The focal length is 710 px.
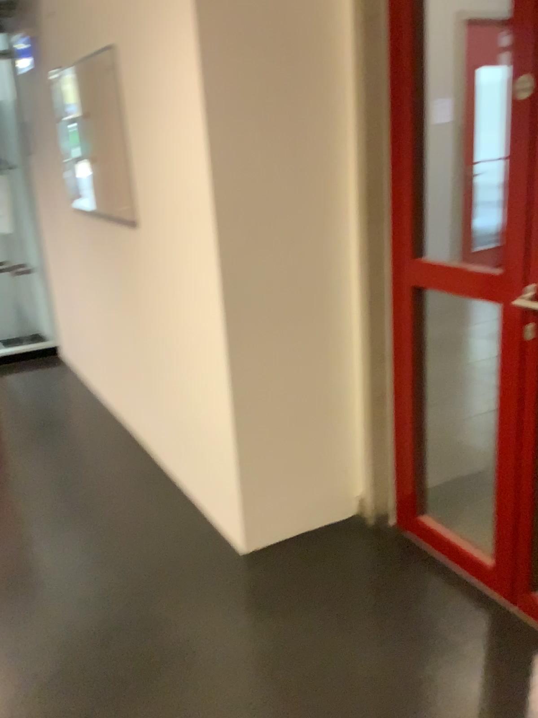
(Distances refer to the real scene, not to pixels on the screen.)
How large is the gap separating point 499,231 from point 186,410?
4.60 ft

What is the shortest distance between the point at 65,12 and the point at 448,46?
5.71 ft

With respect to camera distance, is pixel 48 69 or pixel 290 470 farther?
pixel 48 69

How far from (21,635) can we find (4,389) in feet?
9.17

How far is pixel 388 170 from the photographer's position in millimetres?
2350

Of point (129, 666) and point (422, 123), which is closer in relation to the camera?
point (129, 666)

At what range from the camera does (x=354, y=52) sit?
2.39 m

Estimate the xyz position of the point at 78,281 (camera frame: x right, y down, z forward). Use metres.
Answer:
(-1.05, -0.42, 3.95)

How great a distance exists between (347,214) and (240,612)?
4.76 feet

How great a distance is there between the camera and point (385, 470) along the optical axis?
2.74m

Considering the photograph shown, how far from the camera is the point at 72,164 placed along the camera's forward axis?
357 cm

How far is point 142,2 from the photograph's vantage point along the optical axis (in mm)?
2370

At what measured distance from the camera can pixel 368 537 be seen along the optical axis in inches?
111

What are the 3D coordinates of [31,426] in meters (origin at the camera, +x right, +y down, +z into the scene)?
(-1.40, 0.40, 4.23)

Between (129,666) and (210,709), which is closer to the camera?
(210,709)

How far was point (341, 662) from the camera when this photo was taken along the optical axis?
2174mm

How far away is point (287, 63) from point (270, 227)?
0.54 m

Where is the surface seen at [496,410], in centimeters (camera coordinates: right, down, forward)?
(68, 15, 210)

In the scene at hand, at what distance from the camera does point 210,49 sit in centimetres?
222

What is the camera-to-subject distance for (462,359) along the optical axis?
119 inches

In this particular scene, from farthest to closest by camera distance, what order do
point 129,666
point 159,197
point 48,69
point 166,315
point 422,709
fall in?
point 48,69 → point 166,315 → point 159,197 → point 129,666 → point 422,709

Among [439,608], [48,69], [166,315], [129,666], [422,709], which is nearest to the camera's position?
[422,709]

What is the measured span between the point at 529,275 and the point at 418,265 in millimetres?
465
